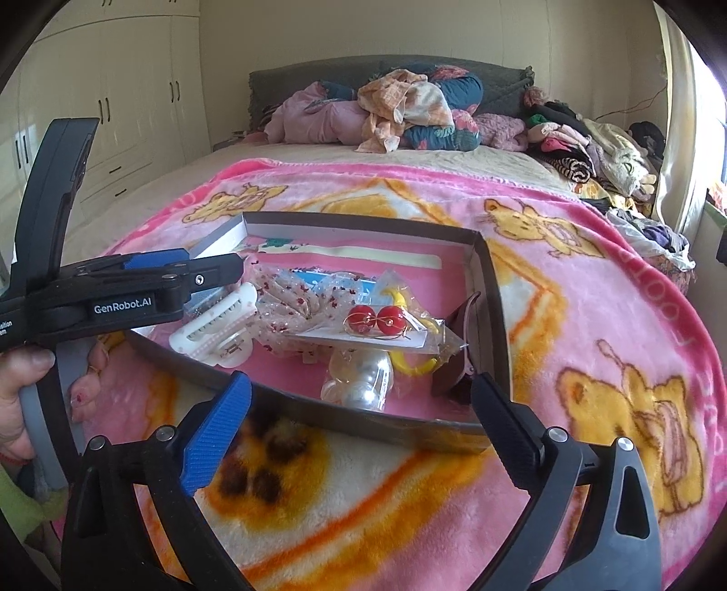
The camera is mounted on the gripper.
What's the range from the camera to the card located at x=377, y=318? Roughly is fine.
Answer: ~16 centimetres
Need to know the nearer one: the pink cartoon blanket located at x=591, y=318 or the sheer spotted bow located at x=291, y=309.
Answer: The sheer spotted bow
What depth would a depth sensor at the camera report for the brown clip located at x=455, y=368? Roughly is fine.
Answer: ~15 centimetres
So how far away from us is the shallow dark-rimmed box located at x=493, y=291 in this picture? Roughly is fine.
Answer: ~20 centimetres
